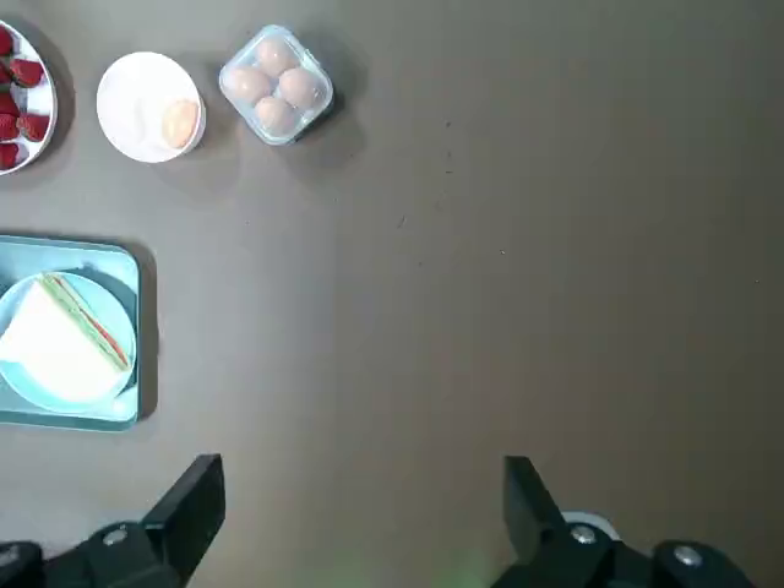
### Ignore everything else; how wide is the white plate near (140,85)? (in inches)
Width-wise, the white plate near (140,85) comes in at 4.7 inches.

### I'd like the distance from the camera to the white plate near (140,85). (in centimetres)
Relative to the camera, the white plate near (140,85) sits at a depth of 55.3 centimetres.

